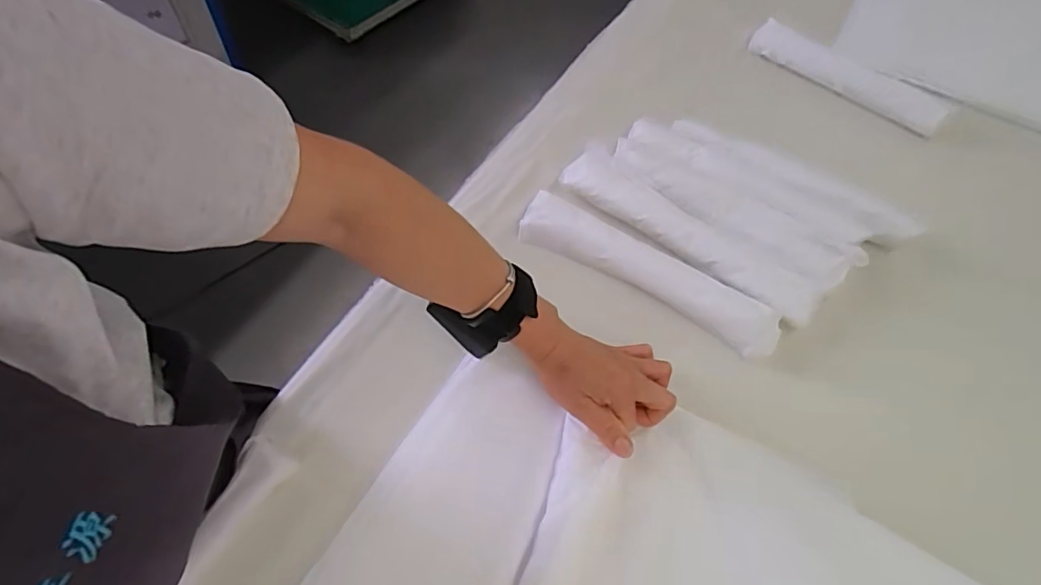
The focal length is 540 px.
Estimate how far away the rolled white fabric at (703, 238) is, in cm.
56.7
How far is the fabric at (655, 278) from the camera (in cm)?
54.3
